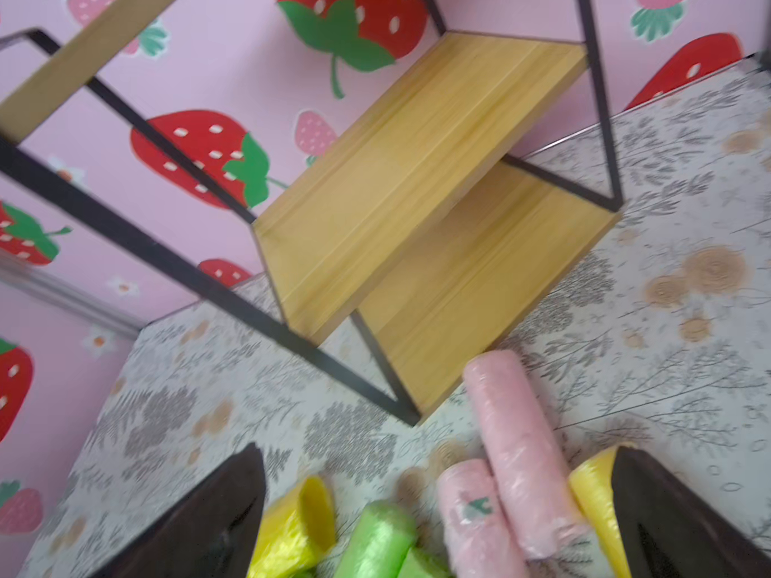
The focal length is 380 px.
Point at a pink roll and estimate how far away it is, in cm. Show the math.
Pixel: (525, 456)
Edge pixels: (491, 464), (555, 441)
Span in the image = sqrt((555 - 491)**2 + (464 - 441)**2) = 68 px
True span ~ 5.1 cm
Depth = focal length * true span / span in the image = 380 * 5.1 / 68 = 28.5 cm
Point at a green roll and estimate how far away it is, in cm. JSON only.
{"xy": [383, 535], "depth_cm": 30.3}
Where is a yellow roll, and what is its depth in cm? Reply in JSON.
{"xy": [297, 528], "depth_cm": 33.7}
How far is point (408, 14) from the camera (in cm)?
42.0
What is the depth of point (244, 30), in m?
0.430
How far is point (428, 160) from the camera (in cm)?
30.0
